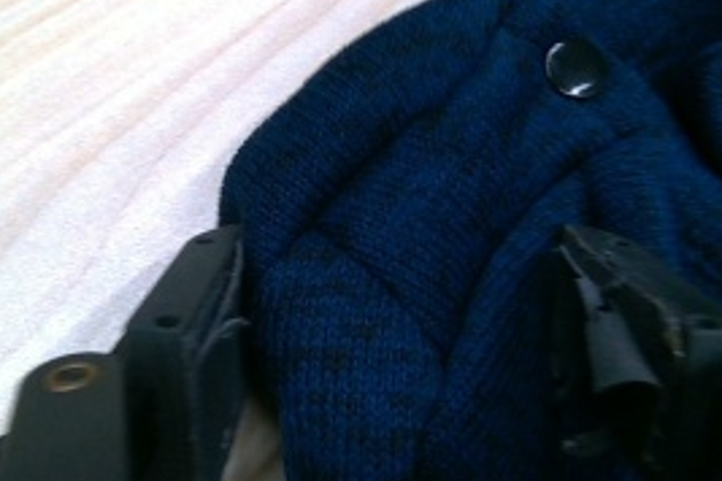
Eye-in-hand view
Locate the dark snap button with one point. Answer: (571,66)
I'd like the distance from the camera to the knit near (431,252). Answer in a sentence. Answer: The distance between the lens and the knit near (431,252) is 3.6 inches.
